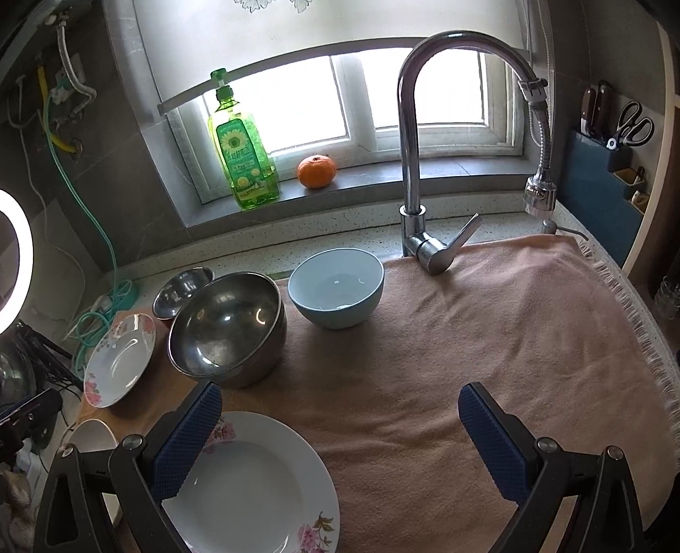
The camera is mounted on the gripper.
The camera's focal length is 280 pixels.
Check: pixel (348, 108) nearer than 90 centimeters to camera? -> yes
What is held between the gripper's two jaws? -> Nothing
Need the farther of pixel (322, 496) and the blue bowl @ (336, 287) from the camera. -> blue bowl @ (336, 287)
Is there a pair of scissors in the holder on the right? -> Yes, there is
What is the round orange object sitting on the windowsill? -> It is an orange citrus fruit, like a mandarin.
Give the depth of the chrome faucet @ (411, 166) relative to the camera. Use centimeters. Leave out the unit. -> 32.8
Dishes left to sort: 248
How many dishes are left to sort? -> There are 248 dishes left to sort.
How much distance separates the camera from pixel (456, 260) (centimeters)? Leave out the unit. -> 38.2
